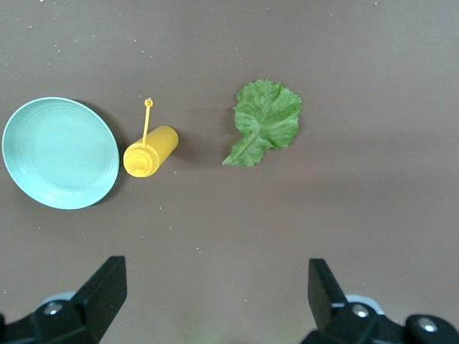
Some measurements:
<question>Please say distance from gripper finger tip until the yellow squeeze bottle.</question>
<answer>274 millimeters</answer>
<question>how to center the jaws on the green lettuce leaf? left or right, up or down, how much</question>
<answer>right by 52 millimeters, up by 73 millimeters</answer>
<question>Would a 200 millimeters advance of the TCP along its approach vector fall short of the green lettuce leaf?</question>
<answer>yes</answer>
